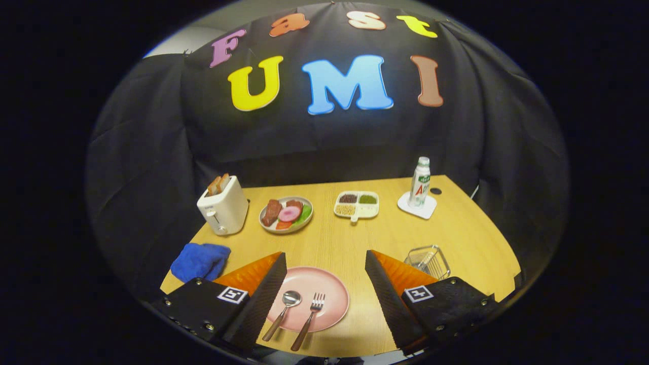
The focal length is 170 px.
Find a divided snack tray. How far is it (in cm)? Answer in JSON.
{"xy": [355, 209], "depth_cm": 52.0}
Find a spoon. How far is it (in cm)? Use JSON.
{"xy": [291, 298], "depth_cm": 27.1}
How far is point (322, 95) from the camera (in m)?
0.513
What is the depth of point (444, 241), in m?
0.358
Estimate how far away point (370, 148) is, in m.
0.638
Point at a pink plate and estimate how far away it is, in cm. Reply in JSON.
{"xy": [307, 279], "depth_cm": 31.9}
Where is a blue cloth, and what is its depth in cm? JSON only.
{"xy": [199, 262], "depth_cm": 28.8}
